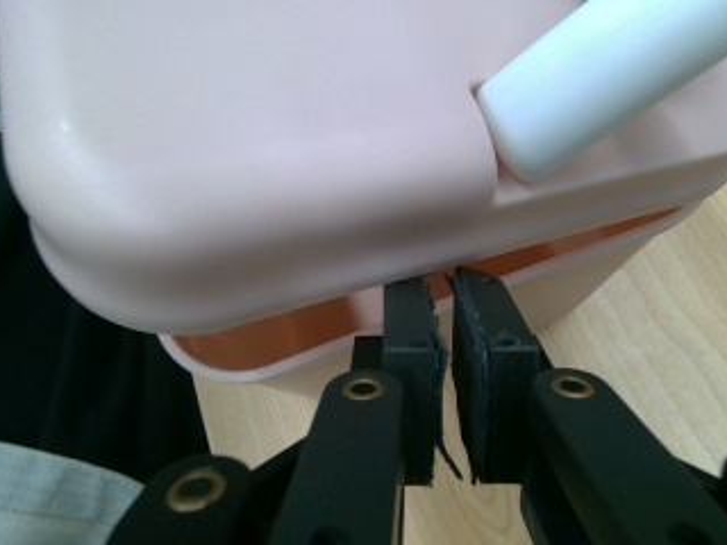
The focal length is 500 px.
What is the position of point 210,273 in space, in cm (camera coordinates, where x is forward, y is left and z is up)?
(9.5, 2.9, 0.0)

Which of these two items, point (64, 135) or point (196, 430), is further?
point (196, 430)

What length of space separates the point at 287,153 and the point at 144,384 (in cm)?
22.4

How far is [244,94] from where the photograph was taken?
7.4cm

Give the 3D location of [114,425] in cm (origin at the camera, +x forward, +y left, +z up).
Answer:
(24.6, 11.9, -7.4)

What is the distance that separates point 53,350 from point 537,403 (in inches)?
9.92

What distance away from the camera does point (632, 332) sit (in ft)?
0.759

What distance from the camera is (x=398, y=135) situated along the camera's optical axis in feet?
0.262

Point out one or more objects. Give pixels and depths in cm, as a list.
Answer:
- lid (248, 148): 7.4 cm

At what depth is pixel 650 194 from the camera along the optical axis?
101 millimetres

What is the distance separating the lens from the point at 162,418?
0.832 feet

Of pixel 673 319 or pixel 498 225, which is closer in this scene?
pixel 498 225

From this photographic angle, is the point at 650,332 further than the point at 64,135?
Yes

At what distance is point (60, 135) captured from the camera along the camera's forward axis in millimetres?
80

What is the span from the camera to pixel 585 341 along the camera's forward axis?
0.233m

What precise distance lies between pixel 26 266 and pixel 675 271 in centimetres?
32.5

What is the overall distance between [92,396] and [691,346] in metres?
0.290

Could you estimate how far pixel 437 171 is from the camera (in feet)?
0.266
